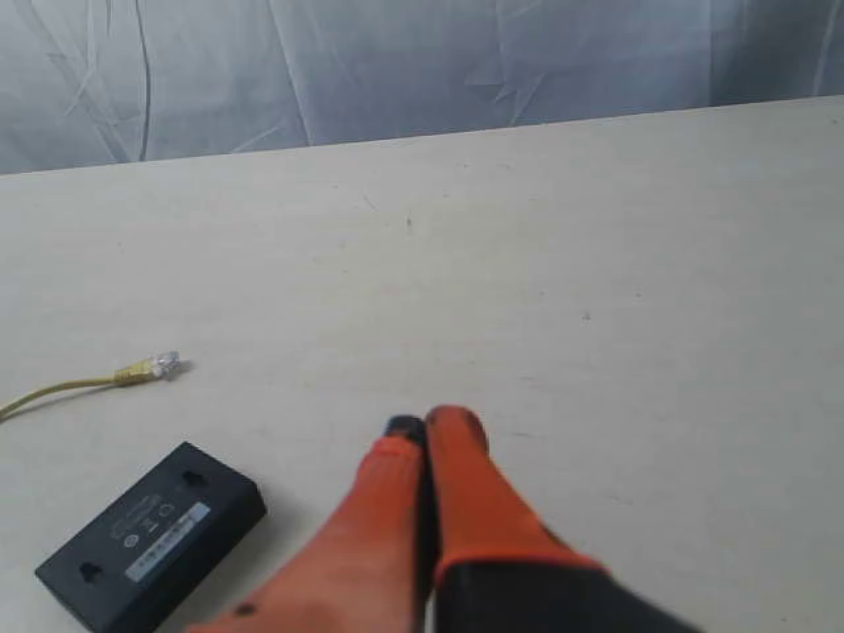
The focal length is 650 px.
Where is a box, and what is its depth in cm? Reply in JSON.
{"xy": [147, 533], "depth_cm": 29.2}
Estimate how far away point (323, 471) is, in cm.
33.6
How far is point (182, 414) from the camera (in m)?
0.380
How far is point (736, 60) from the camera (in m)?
0.703
